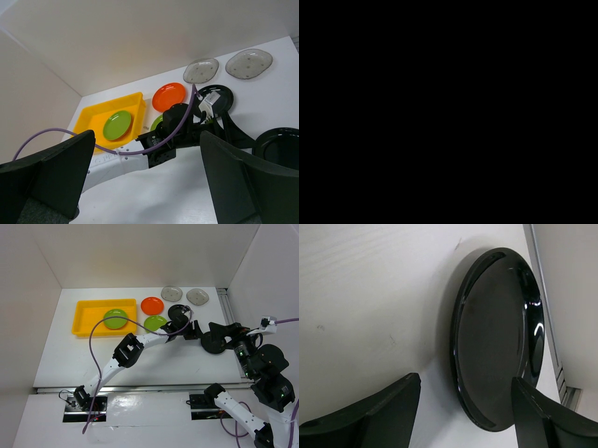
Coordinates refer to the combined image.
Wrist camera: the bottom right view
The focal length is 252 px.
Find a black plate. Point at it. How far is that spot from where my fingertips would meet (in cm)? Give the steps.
Where the fingertips would meet: at (463, 380), depth ≈ 14.9 cm
Black plate: at (496, 342), depth ≈ 21.6 cm
Ahead = object depth - fingertip depth = 21.6 - 14.9 = 6.7 cm
Right of the fingertips ≈ 2.5 cm
Down from the fingertips ≈ -2.4 cm
Straight-line distance = √(ahead² + right² + down²) = √(6.7² + 2.5² + (-2.4)²) = 7.5 cm
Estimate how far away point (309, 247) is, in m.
0.101
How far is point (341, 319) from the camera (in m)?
0.113
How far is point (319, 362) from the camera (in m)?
0.106
